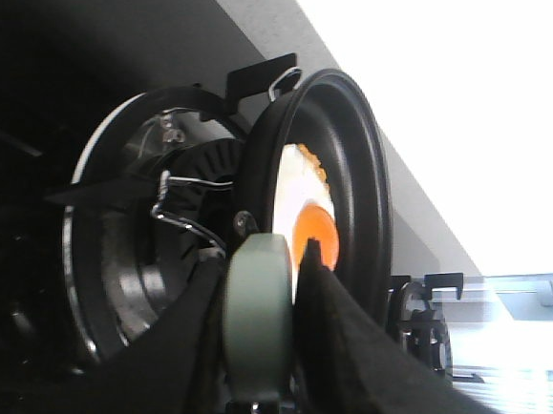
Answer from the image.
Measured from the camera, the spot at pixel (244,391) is 10 centimeters away.
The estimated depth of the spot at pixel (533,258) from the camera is 104 centimeters.
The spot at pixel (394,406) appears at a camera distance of 6 centimeters.
